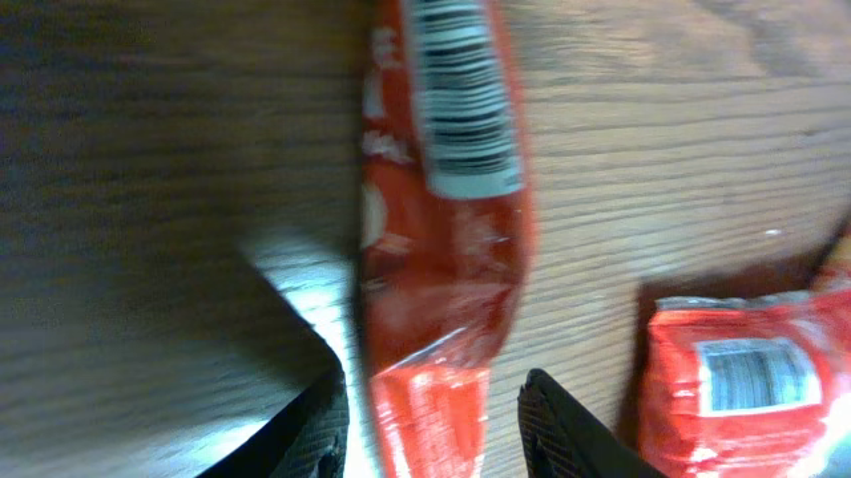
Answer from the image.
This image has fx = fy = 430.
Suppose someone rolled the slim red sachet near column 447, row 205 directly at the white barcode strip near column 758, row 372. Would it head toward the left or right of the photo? right
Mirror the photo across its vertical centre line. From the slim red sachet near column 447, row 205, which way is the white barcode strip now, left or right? left
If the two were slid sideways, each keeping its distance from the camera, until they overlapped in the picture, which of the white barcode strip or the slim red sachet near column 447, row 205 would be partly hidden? the white barcode strip
